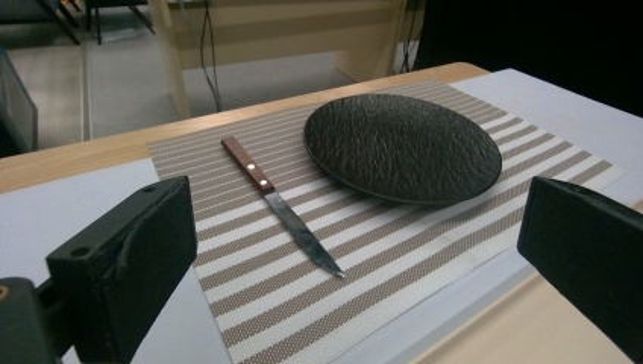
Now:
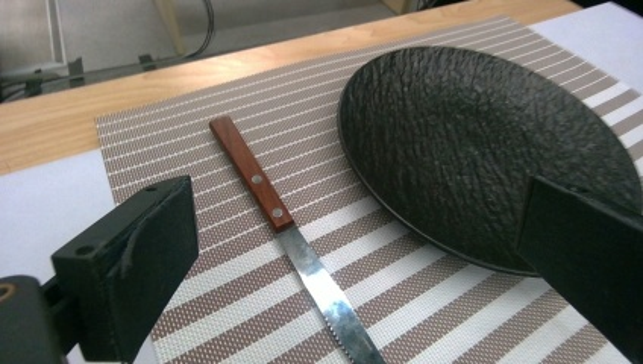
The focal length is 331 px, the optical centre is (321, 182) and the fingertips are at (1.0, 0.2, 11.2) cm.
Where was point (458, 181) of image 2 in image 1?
[383, 165]
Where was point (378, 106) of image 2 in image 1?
[332, 128]
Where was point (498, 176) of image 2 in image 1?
[410, 162]
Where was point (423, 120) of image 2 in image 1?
[363, 135]
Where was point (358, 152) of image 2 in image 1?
[315, 150]
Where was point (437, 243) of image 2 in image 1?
[373, 193]
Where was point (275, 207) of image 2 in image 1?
[262, 179]
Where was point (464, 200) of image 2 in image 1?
[386, 174]
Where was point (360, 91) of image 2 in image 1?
[319, 120]
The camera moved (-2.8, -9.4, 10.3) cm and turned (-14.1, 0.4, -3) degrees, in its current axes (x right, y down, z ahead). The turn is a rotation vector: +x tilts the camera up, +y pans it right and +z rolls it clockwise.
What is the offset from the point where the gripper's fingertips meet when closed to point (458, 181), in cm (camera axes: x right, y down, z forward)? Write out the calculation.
In image 1: (383, 165)
Lens distortion: small
With the camera's turn undone = (383, 165) rotated by (14.1, -0.4, 3) degrees = (386, 84)
Shift in y = 84 - 181 = -97 px
Pixels from centre = 84 - 182 = -98 px
Depth = (focal length * move down - pixels from centre * move ahead) / shift = (331 * (-9.4) - (-98) * 10.3) / (-97) = (-3111.4 - (-1009.4)) / (-97) = -2102 / (-97) = 21.7 cm
Right of the camera = (x - centre x) * depth / focal length = (458 - 321) * 21.7 / 331 = 9.0 cm
Down from the camera = (y - centre y) * depth / focal length = (181 - 182) * 21.7 / 331 = -0.1 cm
From the fingertips = (right, down, depth) - fingertips = (9.0, -0.1, 21.7) - (1.0, 0.2, 11.2) = (8.0, -0.3, 10.5) cm
Between the fingers? no
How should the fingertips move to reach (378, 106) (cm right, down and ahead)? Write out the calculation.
In image 1: (332, 128)
Lens distortion: small
With the camera's turn undone = (332, 128) rotated by (14.1, -0.4, 3) degrees = (336, 40)
Shift in y = 40 - 106 = -66 px
Pixels from centre = 40 - 182 = -142 px
Depth = (focal length * move down - pixels from centre * move ahead) / shift = (331 * (-9.4) - (-142) * 10.3) / (-66) = (-3111.4 - (-1462.6)) / (-66) = -1648.8 / (-66) = 25.0 cm
Right of the camera = (x - centre x) * depth / focal length = (378 - 321) * 25.0 / 331 = 4.3 cm
Down from the camera = (y - centre y) * depth / focal length = (106 - 182) * 25.0 / 331 = -5.7 cm
From the fingertips = (right, down, depth) - fingertips = (4.3, -5.7, 25.0) - (1.0, 0.2, 11.2) = (3.3, -5.9, 13.8) cm
Between the fingers? no
